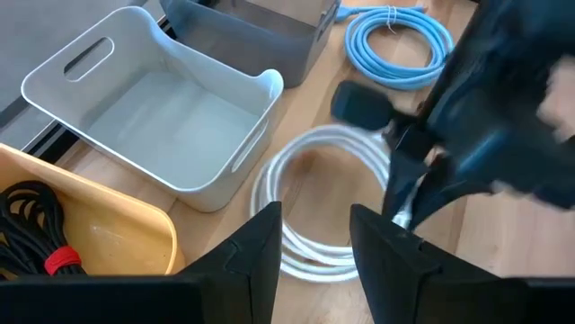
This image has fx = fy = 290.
> distance gripper fingertips→the coil @ x=335, y=136?
1. 12.2 inches 2. 8.3 inches
2
